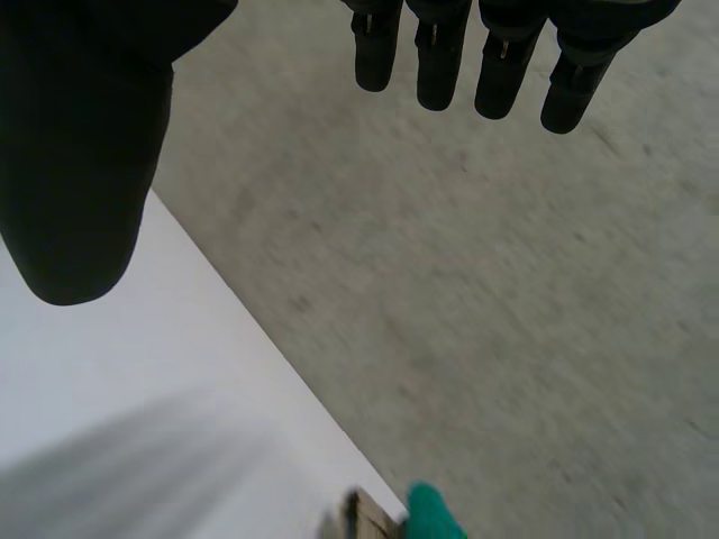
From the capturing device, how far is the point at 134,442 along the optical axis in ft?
1.019

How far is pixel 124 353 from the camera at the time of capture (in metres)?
0.371

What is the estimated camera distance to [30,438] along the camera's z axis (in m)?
0.251

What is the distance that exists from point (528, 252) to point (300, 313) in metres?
0.350

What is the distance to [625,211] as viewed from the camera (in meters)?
0.620

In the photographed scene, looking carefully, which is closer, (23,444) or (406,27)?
(23,444)

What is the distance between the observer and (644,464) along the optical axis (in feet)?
1.980

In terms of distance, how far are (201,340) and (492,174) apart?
0.459m

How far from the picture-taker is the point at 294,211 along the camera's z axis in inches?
27.18

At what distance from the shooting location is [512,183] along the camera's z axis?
64.4cm

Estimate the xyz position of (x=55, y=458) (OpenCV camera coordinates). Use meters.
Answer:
(-0.174, 0.112, 0.255)

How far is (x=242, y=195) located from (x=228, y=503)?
47.4 centimetres

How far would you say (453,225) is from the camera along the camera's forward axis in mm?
654

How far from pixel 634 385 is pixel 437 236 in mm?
342

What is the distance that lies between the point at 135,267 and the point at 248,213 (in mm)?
238

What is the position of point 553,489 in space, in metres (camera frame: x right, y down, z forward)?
(0.279, 0.315, 0.619)

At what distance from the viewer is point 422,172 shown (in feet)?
2.176

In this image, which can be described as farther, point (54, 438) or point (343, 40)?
point (343, 40)

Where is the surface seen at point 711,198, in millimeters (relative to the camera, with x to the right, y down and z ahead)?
(492, -94, 605)

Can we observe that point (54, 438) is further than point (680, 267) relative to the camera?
No

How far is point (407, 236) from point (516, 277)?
168 mm

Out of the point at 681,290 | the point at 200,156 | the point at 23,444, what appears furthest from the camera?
the point at 200,156

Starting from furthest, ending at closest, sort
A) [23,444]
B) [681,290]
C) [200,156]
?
[200,156], [681,290], [23,444]
